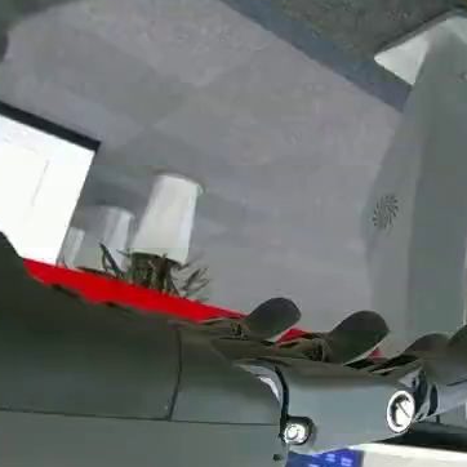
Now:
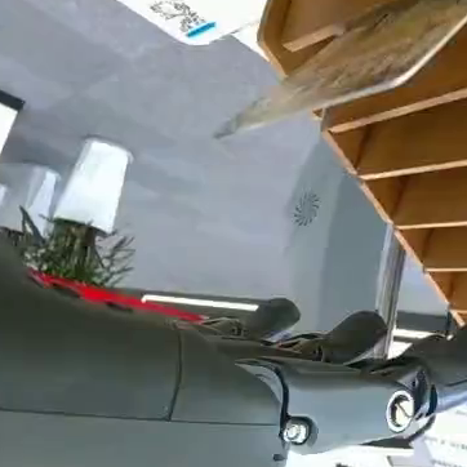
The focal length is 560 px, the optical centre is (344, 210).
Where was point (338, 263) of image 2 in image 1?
[422, 263]
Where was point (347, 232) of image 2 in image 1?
[429, 231]
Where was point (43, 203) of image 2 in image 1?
[119, 240]
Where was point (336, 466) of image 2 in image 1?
out of view
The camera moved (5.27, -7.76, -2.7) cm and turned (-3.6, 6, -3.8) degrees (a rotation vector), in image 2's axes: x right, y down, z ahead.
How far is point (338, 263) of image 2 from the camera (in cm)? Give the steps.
Match in image 1: (422, 263)
Lens distortion: small
Corrected for the turn = (422, 263) rotated by (3.6, -6, 3.8) degrees = (360, 230)
Disparity in y = 230 - 263 = -33 px
Pixels from centre = 230 - 210 = 20 px
Depth = (focal length × move down - pixels from centre × move ahead) / disparity = (560 × (-7.76) - 20 × (-2.7)) / (-33) = (-4345.6 - (-54)) / (-33) = -4291.6 / (-33) = 130.0 cm
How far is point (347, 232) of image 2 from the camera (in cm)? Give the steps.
Match in image 1: (429, 231)
Lens distortion: small
Corrected for the turn = (429, 231) rotated by (3.6, -6, 3.8) degrees = (369, 199)
Disparity in y = 199 - 232 = -33 px
Pixels from centre = 199 - 210 = -11 px
Depth = (focal length × move down - pixels from centre × move ahead) / disparity = (560 × (-7.76) - (-11) × (-2.7)) / (-33) = (-4345.6 - 29.7) / (-33) = -4375.3 / (-33) = 132.6 cm
